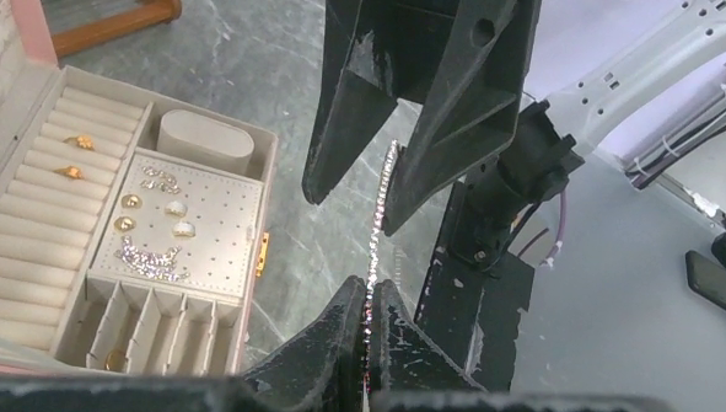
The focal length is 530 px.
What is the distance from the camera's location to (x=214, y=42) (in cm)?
61.9

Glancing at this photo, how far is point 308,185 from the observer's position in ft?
0.70

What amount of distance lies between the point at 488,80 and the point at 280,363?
0.536ft

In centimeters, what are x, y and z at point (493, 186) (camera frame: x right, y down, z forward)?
(14.6, -2.2, 58.5)

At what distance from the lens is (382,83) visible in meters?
0.24

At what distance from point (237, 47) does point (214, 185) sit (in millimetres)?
276

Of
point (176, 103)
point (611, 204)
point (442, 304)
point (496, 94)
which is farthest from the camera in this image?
point (611, 204)

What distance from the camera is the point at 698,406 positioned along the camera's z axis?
1.966 ft

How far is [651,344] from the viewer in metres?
0.63

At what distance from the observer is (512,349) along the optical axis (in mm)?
533

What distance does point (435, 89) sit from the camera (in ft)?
0.63

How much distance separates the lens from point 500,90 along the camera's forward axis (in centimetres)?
21.7

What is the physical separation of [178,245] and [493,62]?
0.25 meters

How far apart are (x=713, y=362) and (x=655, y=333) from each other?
3.97 inches

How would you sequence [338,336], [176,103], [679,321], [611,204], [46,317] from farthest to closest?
[611,204], [679,321], [176,103], [46,317], [338,336]

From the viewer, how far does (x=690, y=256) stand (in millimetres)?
766

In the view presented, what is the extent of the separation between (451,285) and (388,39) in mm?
365

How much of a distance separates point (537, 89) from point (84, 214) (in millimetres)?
695

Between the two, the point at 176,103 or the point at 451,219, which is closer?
the point at 176,103

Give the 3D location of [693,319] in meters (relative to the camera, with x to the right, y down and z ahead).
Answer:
(0.454, 0.155, 0.693)

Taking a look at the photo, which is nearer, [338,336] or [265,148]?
[338,336]

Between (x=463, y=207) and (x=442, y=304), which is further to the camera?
(x=463, y=207)

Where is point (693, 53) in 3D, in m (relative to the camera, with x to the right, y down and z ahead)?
(0.290, -0.134, 0.450)
